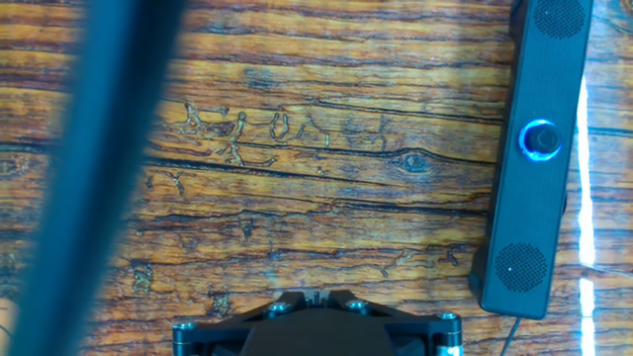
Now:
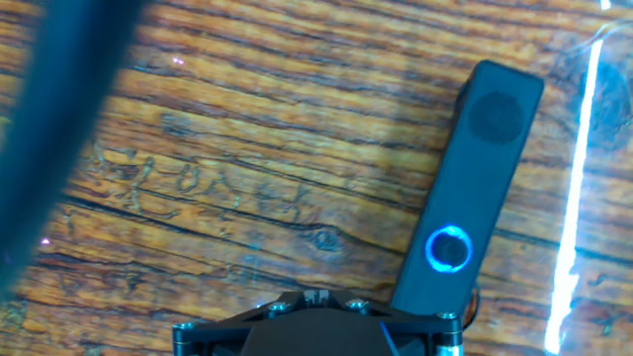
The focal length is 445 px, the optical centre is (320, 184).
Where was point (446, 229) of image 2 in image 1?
[535, 122]
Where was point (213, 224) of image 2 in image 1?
[309, 165]
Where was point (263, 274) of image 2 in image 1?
[363, 203]
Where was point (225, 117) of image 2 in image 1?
[302, 63]
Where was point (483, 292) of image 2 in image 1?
[568, 185]
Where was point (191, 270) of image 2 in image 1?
[298, 209]
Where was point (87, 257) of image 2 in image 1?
[201, 213]
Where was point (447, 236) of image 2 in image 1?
[538, 127]
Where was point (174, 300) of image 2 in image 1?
[288, 239]
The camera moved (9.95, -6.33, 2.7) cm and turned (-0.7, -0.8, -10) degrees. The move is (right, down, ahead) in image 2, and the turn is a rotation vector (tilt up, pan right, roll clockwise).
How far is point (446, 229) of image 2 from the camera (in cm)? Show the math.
Match in image 1: (535, 122)
Lens distortion: small
With the camera's turn undone = (535, 122) rotated by (0.7, 0.8, 10) degrees = (551, 155)
Parallax in x = 551 − 446 = 105 px
Pixels from centre = 551 − 320 = 231 px
Depth = (focal length × move right − pixels from centre × move ahead) / parallax = (445 × 9.95 − 231 × 2.7) / 105 = (4427.75 − 623.7) / 105 = 3804.05 / 105 = 36.2 cm
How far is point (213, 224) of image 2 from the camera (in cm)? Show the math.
Match in image 1: (309, 165)
Lens distortion: small
With the camera's turn undone = (309, 165) rotated by (0.7, 0.8, 10) degrees = (319, 159)
Parallax in x = 319 − 213 = 106 px
Pixels from centre = 319 − 320 = -1 px
Depth = (focal length × move right − pixels from centre × move ahead) / parallax = (445 × 9.95 − (-1) × 2.7) / 106 = (4427.75 − (-2.7)) / 106 = 4430.45 / 106 = 41.8 cm
